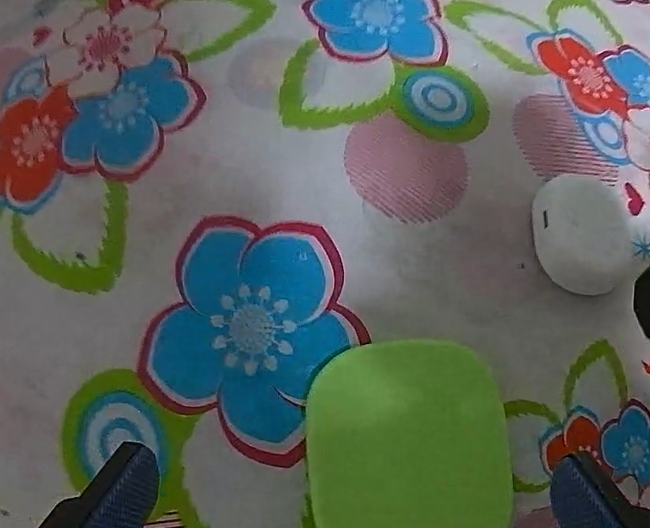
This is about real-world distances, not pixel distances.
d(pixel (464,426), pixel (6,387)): 0.18 meters
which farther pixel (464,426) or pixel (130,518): pixel (464,426)
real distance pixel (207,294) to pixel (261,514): 0.08 meters
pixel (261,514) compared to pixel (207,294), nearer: pixel (261,514)
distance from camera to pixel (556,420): 0.17 meters
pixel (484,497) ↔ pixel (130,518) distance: 0.12 meters
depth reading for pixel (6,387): 0.16 meters
